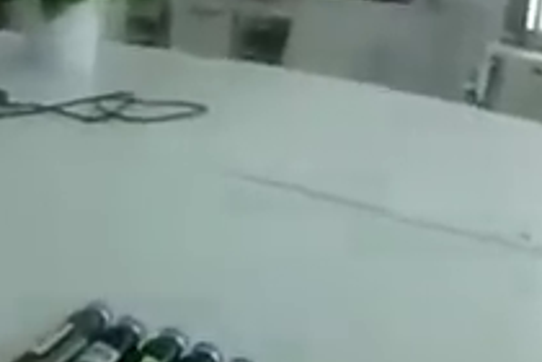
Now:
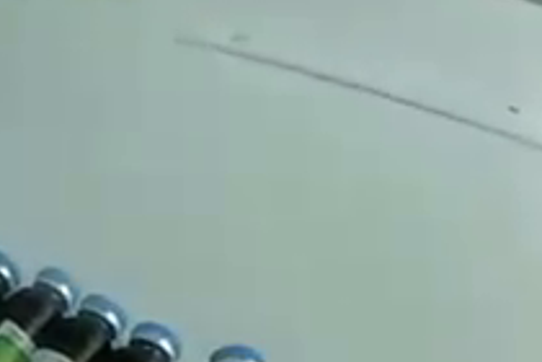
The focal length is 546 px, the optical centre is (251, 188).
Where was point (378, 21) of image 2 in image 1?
[382, 150]
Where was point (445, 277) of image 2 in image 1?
[432, 338]
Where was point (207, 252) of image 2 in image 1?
[266, 323]
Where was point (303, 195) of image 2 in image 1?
[329, 287]
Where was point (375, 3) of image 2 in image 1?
[380, 134]
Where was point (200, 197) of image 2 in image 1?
[256, 289]
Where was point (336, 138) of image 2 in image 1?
[352, 247]
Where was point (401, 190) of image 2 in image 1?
[400, 282]
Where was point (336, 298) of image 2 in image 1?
[356, 351]
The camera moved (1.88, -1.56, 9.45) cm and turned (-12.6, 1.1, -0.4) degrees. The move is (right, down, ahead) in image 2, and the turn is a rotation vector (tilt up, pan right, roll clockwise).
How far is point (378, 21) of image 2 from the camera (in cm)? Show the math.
Same point in image 1: (382, 150)
Lens distortion: too large to triangulate
Estimated depth ~ 49.2 cm
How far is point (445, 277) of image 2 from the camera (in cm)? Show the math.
Same point in image 1: (432, 338)
Lens distortion: too large to triangulate
Estimated depth ~ 20.5 cm
